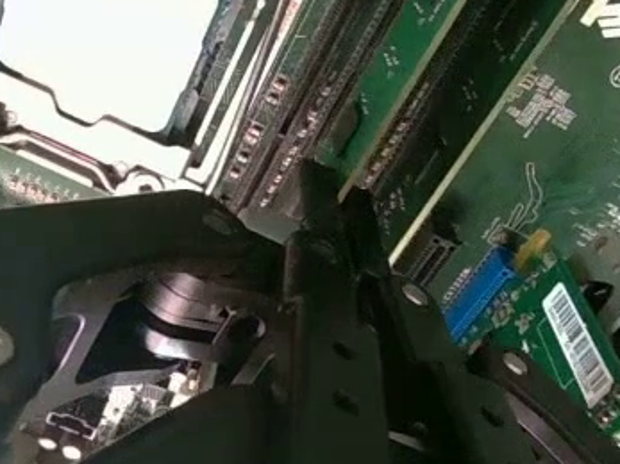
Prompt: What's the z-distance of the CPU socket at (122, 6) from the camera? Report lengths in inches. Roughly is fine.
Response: 6 inches

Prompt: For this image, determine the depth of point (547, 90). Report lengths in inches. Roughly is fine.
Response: 7 inches

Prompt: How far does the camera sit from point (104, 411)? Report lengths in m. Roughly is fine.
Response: 0.22 meters

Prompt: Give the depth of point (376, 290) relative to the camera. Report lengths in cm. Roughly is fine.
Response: 13 centimeters

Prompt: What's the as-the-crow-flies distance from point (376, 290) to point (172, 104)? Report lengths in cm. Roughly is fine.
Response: 7 centimeters

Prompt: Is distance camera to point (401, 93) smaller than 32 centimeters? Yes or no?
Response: yes

